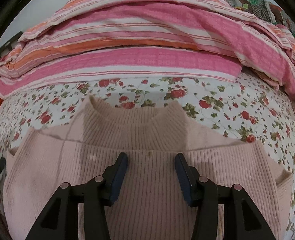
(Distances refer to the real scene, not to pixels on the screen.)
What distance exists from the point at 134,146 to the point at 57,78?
0.274m

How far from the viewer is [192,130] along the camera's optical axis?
129mm

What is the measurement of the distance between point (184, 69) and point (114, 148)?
0.183 metres

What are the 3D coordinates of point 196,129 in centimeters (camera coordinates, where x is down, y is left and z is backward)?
(1.1, -5.6, -13.1)

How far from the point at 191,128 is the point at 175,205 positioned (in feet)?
0.277

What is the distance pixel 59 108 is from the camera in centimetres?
17.7

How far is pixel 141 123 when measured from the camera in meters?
0.144

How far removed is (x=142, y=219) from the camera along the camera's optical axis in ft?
0.261

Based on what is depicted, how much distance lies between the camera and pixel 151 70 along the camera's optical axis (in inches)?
8.25

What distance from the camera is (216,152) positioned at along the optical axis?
0.116 meters

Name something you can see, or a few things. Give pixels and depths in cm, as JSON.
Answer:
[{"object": "pink ribbed turtleneck sweater", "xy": [141, 168], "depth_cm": 11.1}]

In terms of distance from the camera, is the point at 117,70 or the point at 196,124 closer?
the point at 196,124

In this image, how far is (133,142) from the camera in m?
0.130

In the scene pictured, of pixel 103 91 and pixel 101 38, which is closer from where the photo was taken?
pixel 103 91

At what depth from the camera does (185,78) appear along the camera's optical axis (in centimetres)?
19.8

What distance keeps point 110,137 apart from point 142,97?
0.258 feet

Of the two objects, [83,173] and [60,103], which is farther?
[60,103]

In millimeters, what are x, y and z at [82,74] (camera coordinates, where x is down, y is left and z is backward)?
(-99, 142, -222)
